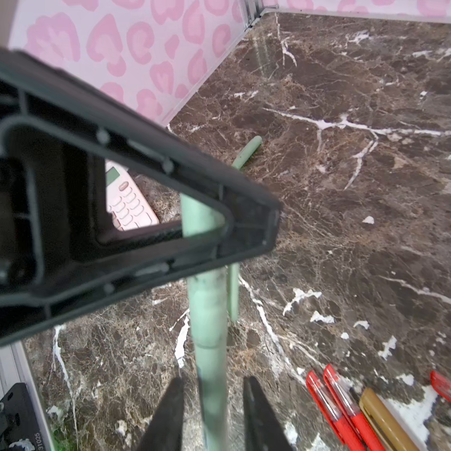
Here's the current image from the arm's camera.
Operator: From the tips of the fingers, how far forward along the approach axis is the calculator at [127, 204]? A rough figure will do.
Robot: 304 mm
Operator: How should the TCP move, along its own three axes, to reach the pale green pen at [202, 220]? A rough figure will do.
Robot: 7 mm to the left; 58 mm up; 2 mm forward
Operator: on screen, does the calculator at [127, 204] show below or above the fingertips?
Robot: above
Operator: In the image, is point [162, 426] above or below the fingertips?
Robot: below
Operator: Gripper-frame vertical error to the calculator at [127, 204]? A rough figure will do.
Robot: 60 mm down
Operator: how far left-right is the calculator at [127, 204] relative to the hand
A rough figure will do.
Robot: 137 mm to the left
